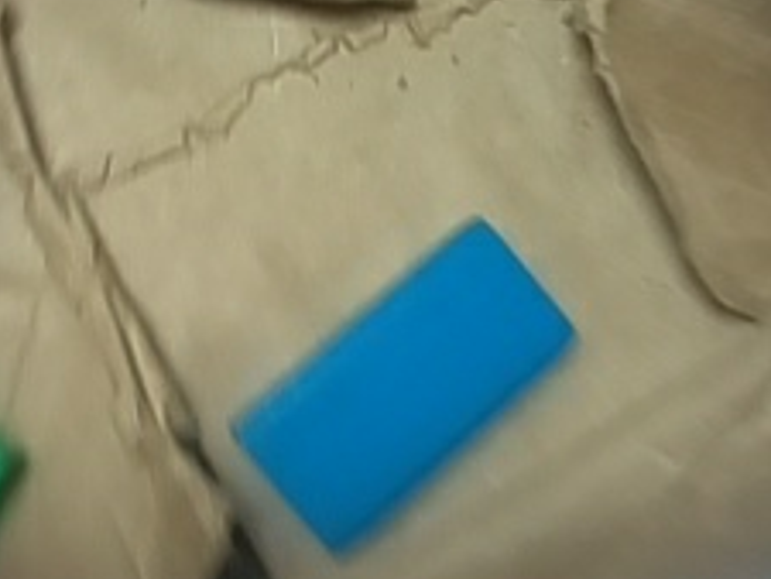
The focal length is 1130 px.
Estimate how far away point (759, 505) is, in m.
0.21
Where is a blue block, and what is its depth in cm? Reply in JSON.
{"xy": [419, 375], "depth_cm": 21.1}
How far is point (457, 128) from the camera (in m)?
0.23
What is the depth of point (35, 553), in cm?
21.1
